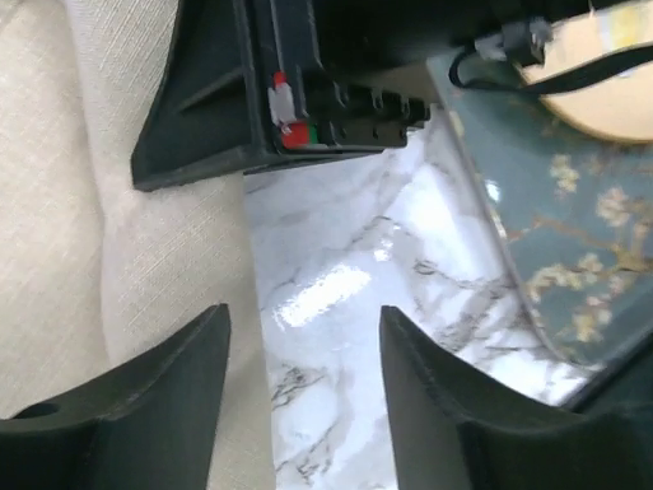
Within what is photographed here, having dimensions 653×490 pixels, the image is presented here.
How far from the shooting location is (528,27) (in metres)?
0.12

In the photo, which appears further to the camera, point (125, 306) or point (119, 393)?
point (125, 306)

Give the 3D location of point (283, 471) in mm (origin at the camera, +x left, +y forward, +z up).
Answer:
(22, 245, -113)

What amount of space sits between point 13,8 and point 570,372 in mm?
347

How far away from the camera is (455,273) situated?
0.28 metres

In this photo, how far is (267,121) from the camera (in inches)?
5.21

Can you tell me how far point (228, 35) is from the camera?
0.15 metres

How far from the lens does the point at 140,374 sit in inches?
3.66

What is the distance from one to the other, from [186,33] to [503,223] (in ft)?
0.65

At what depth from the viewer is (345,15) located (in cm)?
12.5

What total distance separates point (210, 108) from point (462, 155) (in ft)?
0.53

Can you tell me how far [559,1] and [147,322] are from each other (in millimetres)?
167

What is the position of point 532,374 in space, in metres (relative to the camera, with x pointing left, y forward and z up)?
(-0.124, 0.297, -0.078)

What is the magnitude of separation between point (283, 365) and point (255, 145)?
0.14 meters

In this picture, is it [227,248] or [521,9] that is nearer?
[521,9]

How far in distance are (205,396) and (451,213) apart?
0.636 feet

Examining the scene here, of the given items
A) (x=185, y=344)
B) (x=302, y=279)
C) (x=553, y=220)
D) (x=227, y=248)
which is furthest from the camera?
(x=553, y=220)

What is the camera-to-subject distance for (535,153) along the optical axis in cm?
28.9

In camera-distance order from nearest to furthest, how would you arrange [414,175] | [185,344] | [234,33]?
[185,344] < [234,33] < [414,175]

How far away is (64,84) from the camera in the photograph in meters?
0.21

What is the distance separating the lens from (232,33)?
0.496ft

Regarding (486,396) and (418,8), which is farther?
(418,8)

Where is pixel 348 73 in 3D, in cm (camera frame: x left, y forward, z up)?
(-0.5, 12.7, 4.4)
